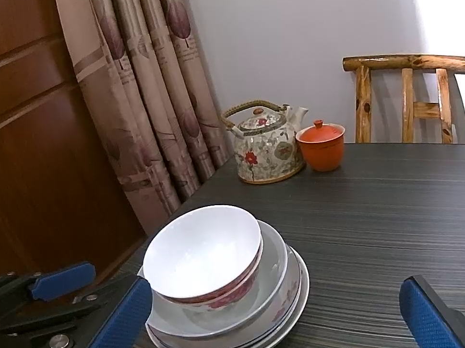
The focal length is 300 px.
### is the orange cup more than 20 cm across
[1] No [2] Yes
1

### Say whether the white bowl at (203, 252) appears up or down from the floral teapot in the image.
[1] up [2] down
2

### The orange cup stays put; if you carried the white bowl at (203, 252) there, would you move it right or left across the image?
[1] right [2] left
1

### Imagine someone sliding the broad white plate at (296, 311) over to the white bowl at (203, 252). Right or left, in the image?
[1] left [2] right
1

